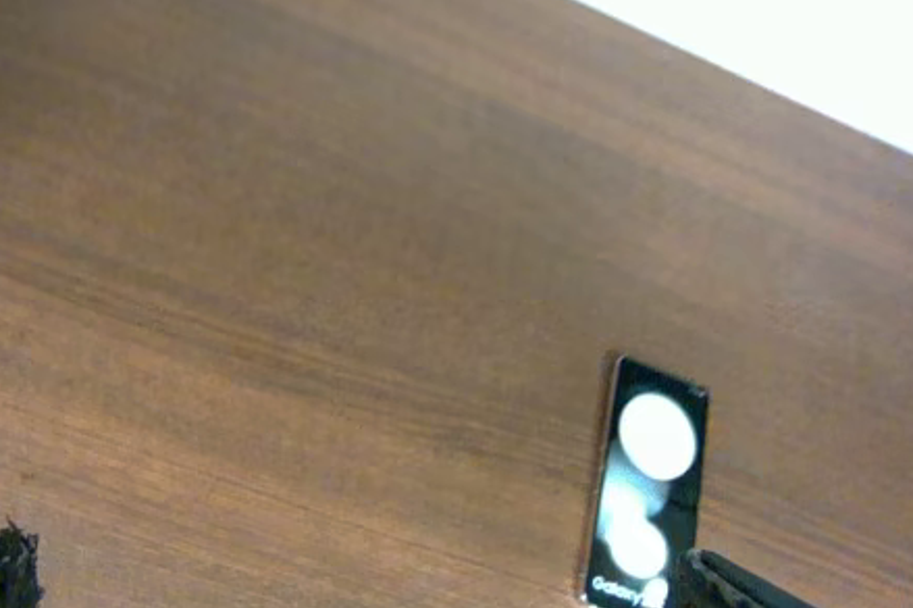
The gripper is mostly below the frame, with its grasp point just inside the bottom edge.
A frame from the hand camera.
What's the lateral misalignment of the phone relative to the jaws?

18.6 cm right

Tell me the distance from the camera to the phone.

43.7 cm

